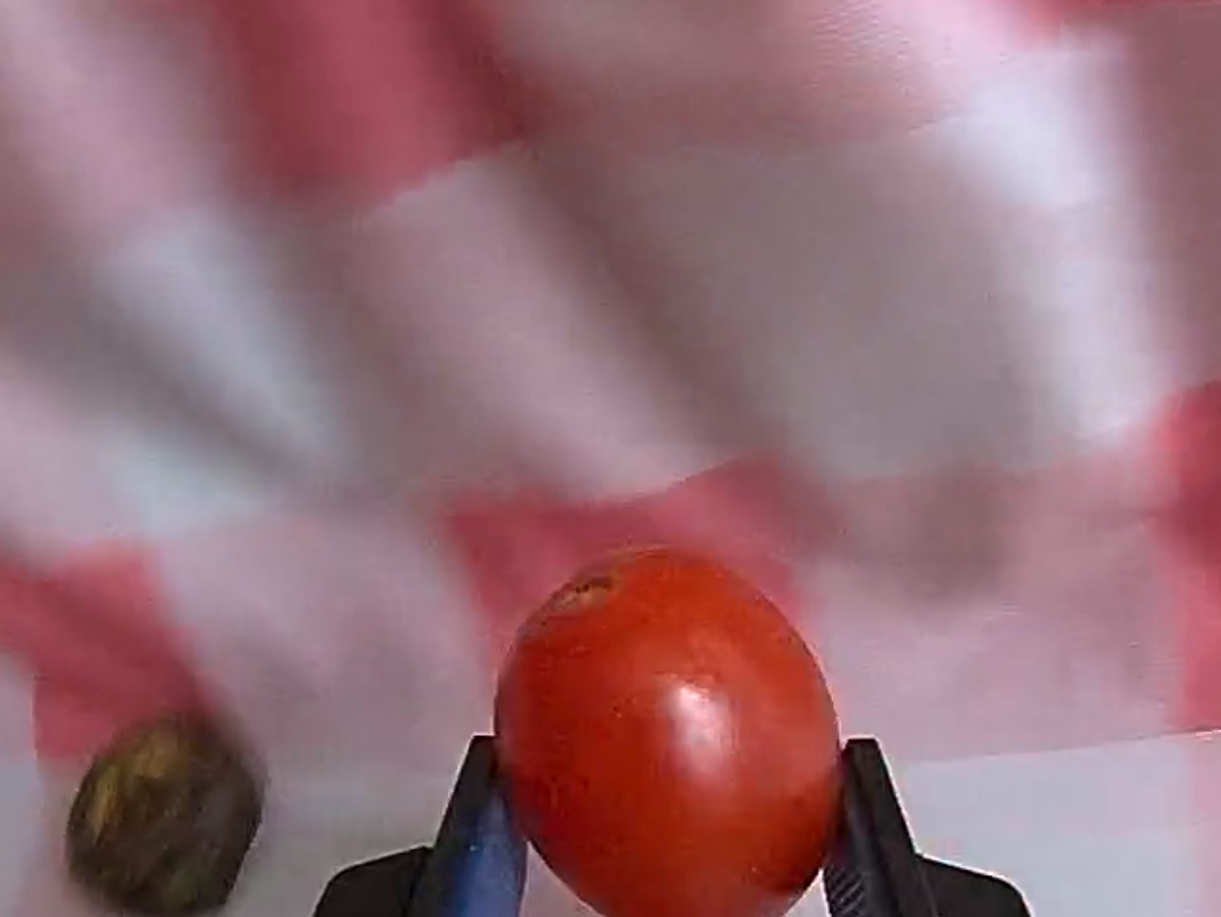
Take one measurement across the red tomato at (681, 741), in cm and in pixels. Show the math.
Physical size ≈ 3.3 cm
Endpoints: (545, 857), (802, 640)
Apparent size = √((802 − 545)² + (857 − 640)²) = 336 px
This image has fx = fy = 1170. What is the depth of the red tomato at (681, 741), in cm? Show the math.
Depth = focal length × physical size ÷ apparent size = 1170 × 3.3 ÷ 336 = 11.5 cm
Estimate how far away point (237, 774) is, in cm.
19.6
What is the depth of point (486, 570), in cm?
19.1
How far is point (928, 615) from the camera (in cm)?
17.6
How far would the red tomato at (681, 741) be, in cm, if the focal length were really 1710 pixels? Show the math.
Depth = focal length × physical size ÷ apparent size = 1710 × 3.3 ÷ 336 = 16.8 cm
